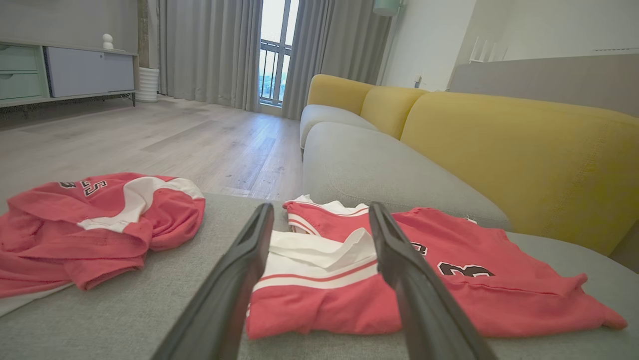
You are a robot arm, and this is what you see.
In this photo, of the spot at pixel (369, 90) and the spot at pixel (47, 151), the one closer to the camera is the spot at pixel (47, 151).
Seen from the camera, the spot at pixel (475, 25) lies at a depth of 1.58 m.
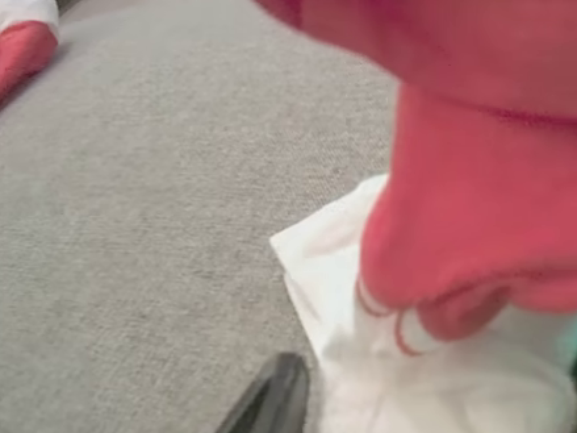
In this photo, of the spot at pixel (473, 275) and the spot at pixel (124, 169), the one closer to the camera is the spot at pixel (473, 275).
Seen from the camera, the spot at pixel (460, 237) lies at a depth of 0.07 m.
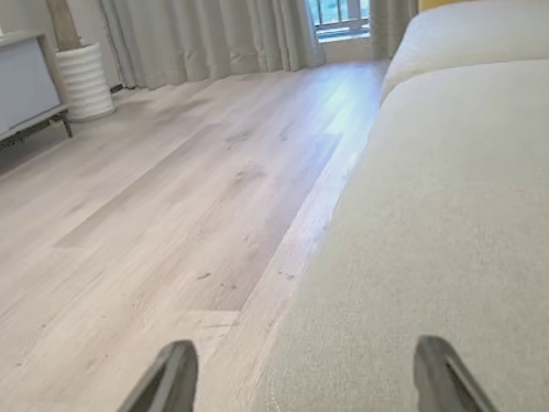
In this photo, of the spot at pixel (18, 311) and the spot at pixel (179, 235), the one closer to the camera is the spot at pixel (18, 311).
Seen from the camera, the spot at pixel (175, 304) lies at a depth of 1.23 m.
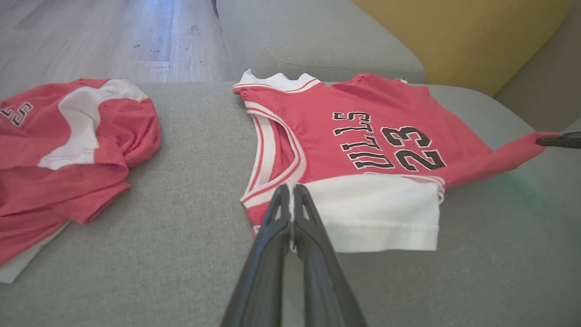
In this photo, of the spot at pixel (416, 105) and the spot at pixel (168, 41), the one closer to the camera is the spot at pixel (416, 105).
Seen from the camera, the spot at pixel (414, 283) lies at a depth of 0.22 m.
